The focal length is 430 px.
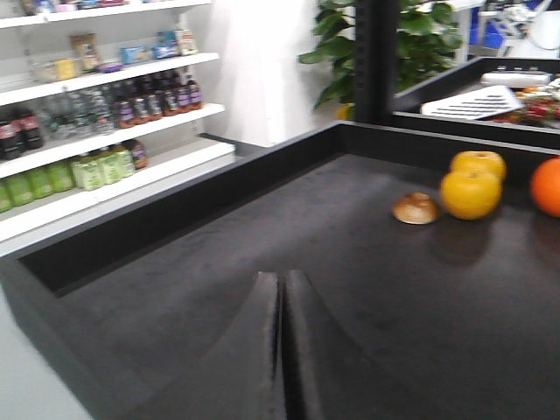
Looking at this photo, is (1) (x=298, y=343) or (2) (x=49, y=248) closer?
(1) (x=298, y=343)

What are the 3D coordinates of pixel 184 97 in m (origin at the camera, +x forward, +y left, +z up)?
(2.462, 0.537, 0.560)

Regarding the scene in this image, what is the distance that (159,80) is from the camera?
243.6cm

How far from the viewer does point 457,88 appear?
1.383 metres

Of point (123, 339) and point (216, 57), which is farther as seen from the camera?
point (216, 57)

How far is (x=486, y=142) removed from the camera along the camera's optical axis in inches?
31.02

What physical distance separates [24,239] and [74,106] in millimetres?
695

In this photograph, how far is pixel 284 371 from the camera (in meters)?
0.107

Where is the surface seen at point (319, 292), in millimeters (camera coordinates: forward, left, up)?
(546, -51, -121)

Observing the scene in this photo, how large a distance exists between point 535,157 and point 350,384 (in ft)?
2.580

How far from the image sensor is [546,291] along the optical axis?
20.36 inches

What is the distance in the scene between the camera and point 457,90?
4.520 feet

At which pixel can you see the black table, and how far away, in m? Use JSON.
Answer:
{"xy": [219, 263], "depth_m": 0.629}

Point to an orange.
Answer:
[548, 185]

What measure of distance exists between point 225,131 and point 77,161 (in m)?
1.023

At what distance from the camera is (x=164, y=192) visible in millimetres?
711

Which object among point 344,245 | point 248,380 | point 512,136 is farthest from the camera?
point 512,136

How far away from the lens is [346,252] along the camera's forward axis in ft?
2.051

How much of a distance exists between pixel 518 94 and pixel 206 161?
174.7cm
